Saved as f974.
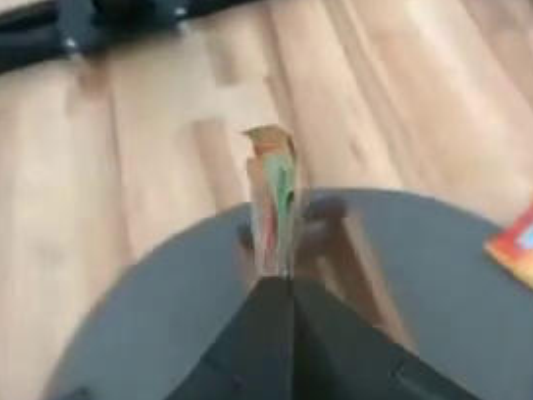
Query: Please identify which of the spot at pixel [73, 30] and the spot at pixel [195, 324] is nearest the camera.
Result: spot at pixel [195, 324]
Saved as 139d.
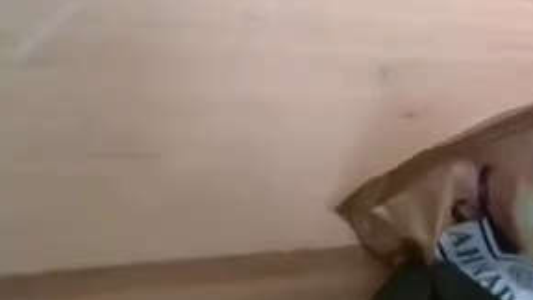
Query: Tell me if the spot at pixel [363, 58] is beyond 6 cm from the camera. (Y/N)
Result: Y
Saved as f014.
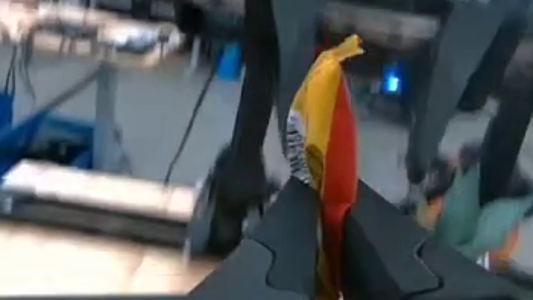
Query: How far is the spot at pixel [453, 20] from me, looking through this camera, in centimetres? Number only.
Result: 18
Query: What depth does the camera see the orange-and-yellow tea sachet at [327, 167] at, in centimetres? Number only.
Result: 9
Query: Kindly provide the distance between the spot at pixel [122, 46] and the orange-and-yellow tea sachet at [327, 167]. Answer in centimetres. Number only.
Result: 205
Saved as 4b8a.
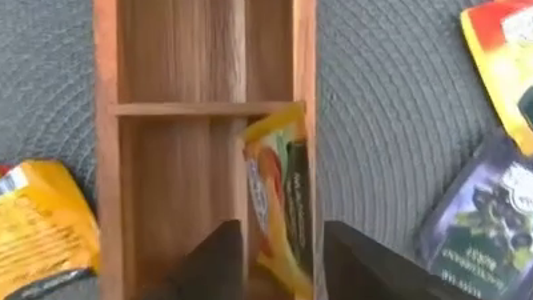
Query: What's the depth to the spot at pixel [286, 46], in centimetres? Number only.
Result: 16
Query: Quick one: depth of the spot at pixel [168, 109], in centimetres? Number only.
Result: 15
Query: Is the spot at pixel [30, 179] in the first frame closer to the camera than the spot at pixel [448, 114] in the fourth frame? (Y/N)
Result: N
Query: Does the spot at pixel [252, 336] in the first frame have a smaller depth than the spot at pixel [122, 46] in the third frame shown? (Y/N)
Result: Y
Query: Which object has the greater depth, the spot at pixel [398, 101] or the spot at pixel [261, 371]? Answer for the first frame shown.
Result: spot at pixel [398, 101]
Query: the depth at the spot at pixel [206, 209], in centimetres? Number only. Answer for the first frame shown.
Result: 48
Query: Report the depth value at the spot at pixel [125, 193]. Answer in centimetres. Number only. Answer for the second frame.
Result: 9
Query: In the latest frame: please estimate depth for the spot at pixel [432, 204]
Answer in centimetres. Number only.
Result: 22
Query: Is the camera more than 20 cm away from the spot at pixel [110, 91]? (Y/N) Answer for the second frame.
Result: N
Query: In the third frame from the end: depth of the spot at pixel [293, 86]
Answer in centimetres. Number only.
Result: 10
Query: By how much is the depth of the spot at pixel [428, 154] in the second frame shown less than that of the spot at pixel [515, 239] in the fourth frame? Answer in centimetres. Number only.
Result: 11
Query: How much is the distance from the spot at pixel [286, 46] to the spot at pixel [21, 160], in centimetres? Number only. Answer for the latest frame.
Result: 13
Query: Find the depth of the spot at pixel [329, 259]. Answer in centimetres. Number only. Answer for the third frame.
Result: 9
